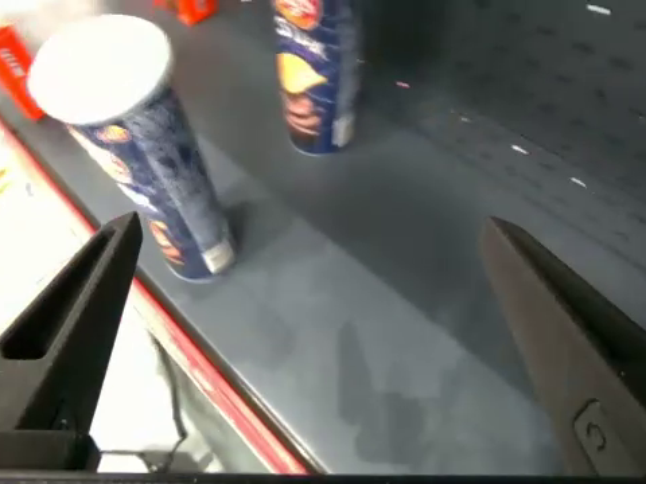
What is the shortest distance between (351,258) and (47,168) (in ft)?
1.129

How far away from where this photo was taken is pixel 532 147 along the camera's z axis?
0.401 metres

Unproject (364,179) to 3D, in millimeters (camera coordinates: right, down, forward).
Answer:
(38, -61, 436)

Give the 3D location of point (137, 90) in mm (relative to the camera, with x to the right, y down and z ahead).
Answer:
(-90, -73, 205)

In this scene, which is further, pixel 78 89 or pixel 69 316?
pixel 78 89

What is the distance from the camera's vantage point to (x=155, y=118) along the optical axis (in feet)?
0.722

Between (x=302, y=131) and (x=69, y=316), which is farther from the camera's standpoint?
(x=302, y=131)

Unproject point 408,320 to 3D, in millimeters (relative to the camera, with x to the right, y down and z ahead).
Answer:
(69, 64, 372)

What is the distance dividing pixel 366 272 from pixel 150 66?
9.71 inches

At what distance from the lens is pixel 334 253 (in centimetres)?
40.1

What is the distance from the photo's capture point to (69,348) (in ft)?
0.249

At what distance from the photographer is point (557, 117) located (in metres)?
0.367

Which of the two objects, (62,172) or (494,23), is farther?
(62,172)

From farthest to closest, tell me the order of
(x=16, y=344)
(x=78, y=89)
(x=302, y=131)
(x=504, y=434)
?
(x=302, y=131) > (x=504, y=434) > (x=78, y=89) > (x=16, y=344)

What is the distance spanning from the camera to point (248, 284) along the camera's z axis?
0.386 meters

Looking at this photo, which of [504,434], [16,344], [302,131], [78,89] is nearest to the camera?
[16,344]

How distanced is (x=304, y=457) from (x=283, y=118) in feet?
1.078

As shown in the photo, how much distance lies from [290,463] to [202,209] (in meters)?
0.197

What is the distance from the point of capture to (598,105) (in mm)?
341

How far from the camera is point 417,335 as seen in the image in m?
0.366

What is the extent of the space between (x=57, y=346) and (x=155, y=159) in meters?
0.187

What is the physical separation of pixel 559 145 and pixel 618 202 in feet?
0.218

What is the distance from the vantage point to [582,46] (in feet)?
1.048
